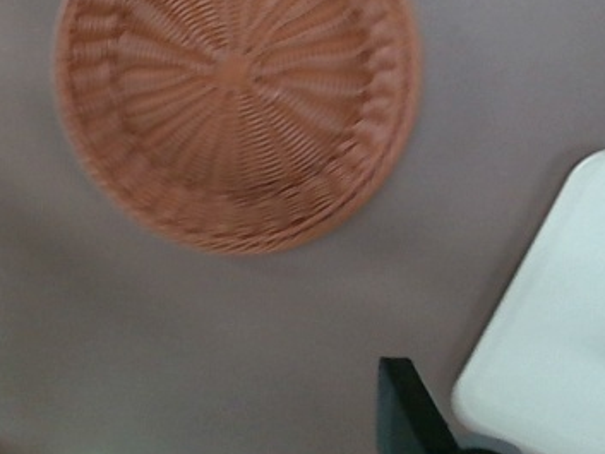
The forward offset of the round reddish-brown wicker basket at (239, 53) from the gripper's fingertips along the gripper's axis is 0.41 meters.
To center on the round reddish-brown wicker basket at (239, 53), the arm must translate right.
